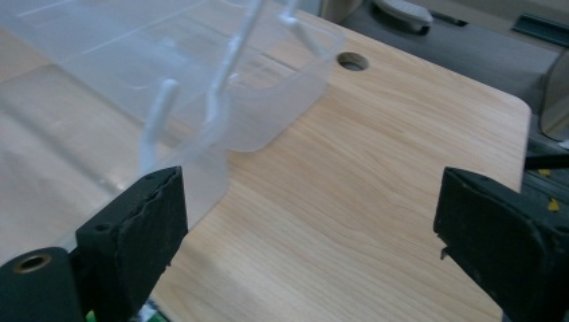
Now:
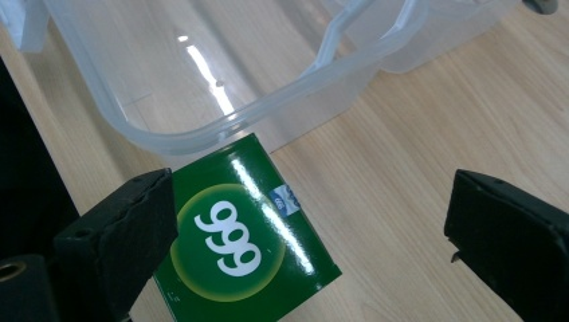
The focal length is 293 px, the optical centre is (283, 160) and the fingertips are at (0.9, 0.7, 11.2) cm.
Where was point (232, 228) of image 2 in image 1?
out of view
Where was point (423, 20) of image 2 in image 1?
[227, 110]
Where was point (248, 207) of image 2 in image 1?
out of view
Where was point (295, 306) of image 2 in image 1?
out of view
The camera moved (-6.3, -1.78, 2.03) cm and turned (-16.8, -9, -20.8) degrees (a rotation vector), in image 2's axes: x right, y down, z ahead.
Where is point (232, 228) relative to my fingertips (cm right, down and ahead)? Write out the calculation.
Same point in image 1: out of view, so can't triangulate
Estimated depth ≈ 14.0 cm
Right of the camera = (x − centre x) × depth / focal length = (232 − 283) × 14.0 / 293 = -2.4 cm
Down from the camera = (y − centre y) × depth / focal length = (228 − 160) × 14.0 / 293 = 3.2 cm
From the fingertips = (right, down, depth) − fingertips = (-2.4, 3.2, 14.0) − (0.9, 0.7, 11.2) = (-3.3, 2.5, 2.8) cm
Between the fingers? no
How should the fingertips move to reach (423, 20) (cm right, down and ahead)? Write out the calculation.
Same point in image 1: (227, 110)
Lens distortion: small
With the camera's turn undone = (227, 110) rotated by (16.8, 9, 20.8) degrees = (309, 7)
Parallax in x = 309 − 423 = -114 px
Pixels from centre = 309 − 283 = 26 px
Depth = (focal length × move right − pixels from centre × move ahead) / parallax = (293 × (-6.3) − 26 × 2.03) / (-114) = (-1845.9 − 52.78) / (-114) = -1898.68 / (-114) = 16.7 cm
Right of the camera = (x − centre x) × depth / focal length = (423 − 283) × 16.7 / 293 = 8.0 cm
Down from the camera = (y − centre y) × depth / focal length = (20 − 160) × 16.7 / 293 = -8.0 cm
From the fingertips = (right, down, depth) − fingertips = (8.0, -8.0, 16.7) − (0.9, 0.7, 11.2) = (7.1, -8.7, 5.5) cm
Between the fingers? no
